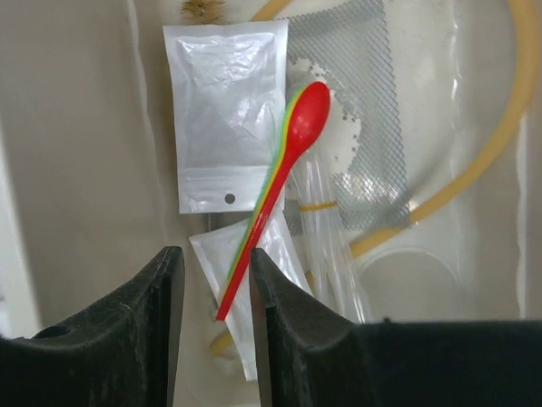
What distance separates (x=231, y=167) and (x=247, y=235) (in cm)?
4.0

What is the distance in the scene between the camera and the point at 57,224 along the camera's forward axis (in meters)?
0.122

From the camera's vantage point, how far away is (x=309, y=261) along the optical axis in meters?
0.242

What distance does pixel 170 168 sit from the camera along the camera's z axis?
21.8cm

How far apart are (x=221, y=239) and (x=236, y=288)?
0.101 ft

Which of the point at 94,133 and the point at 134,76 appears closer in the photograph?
the point at 94,133

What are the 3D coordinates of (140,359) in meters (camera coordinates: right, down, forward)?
(-0.026, 0.031, 0.077)

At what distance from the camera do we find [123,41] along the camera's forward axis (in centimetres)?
18.1

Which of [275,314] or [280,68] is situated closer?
[275,314]

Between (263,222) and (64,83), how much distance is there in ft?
0.400

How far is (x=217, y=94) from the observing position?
0.660 ft

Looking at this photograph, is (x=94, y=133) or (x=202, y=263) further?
(x=202, y=263)

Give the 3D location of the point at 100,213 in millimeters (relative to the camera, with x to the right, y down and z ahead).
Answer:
(-67, 4, 148)

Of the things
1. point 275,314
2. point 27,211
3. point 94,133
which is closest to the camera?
point 275,314

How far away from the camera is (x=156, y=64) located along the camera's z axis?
0.682ft

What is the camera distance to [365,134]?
22.8 centimetres

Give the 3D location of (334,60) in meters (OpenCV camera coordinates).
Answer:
(0.035, -0.080, 0.224)

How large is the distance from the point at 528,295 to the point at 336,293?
0.094 metres

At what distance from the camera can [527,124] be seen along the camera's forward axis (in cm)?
19.3

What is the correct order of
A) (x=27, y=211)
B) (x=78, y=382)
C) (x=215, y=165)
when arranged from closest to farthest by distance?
(x=78, y=382) → (x=27, y=211) → (x=215, y=165)

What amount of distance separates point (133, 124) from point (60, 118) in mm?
57

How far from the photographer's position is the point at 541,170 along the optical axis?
0.626ft

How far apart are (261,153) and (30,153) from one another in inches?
4.73
